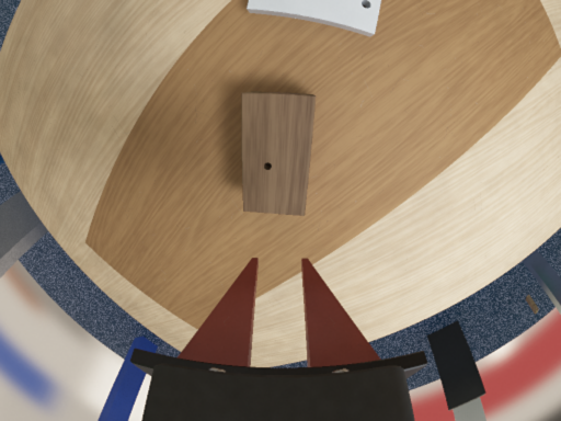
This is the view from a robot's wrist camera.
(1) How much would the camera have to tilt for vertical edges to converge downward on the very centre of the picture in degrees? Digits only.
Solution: 30
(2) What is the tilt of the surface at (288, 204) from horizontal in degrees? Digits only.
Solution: 0
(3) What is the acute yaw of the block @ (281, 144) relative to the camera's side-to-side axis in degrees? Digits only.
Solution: 88
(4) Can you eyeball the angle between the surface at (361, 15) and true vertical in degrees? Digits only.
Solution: 90
